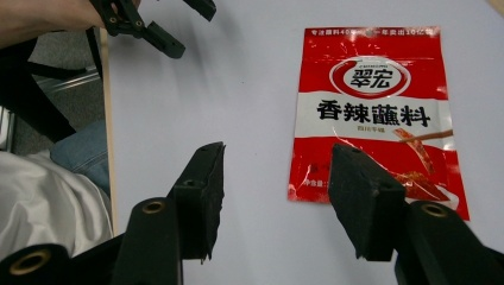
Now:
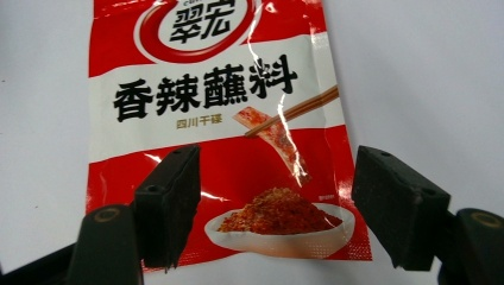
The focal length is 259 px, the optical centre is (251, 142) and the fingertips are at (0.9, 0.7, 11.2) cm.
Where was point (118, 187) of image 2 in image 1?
[316, 152]
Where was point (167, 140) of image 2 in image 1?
[351, 134]
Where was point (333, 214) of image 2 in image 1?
[445, 194]
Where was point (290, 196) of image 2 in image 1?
[423, 178]
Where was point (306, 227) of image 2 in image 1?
[429, 197]
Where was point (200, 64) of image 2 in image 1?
[369, 100]
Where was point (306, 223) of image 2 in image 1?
[429, 195]
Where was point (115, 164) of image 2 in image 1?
[316, 140]
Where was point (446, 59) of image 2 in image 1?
out of view
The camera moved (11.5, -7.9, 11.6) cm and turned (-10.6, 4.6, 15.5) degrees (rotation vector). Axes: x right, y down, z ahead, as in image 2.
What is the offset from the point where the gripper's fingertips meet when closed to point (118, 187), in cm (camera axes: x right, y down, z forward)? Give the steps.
Same point in image 1: (316, 152)
Lens distortion: small
Without the rotation = (316, 152) rotated by (10.6, -4.6, -15.5) degrees = (289, 90)
Shift in x = 289 - 118 = 171 px
Pixels from centre = 289 - 251 = 38 px
Depth = (focal length × move right - pixels from centre × move ahead) / shift = (259 × 11.5 - 38 × 11.6) / 171 = (2978.5 - 440.8) / 171 = 2537.7 / 171 = 14.8 cm
Right of the camera = (x - centre x) × depth / focal length = (118 - 251) × 14.8 / 259 = -7.6 cm
Down from the camera = (y - centre y) × depth / focal length = (187 - 142) × 14.8 / 259 = 2.6 cm
From the fingertips = (right, down, depth) - fingertips = (-7.6, 2.6, 14.8) - (0.9, 0.7, 11.2) = (-8.5, 1.9, 3.6) cm
Between the fingers? no
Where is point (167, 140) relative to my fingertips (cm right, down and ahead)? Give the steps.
Same point in image 1: (351, 134)
Lens distortion: small
Without the rotation = (351, 134) rotated by (10.6, -4.6, -15.5) degrees = (319, 63)
Shift in x = 319 - 167 = 152 px
Pixels from centre = 319 - 251 = 68 px
Depth = (focal length × move right - pixels from centre × move ahead) / shift = (259 × 11.5 - 68 × 11.6) / 152 = (2978.5 - 788.8) / 152 = 2189.7 / 152 = 14.4 cm
Right of the camera = (x - centre x) × depth / focal length = (167 - 251) × 14.4 / 259 = -4.7 cm
Down from the camera = (y - centre y) × depth / focal length = (140 - 142) × 14.4 / 259 = -0.1 cm
From the fingertips = (right, down, depth) - fingertips = (-4.7, -0.1, 14.4) - (0.9, 0.7, 11.2) = (-5.6, -0.8, 3.2) cm
Between the fingers? no
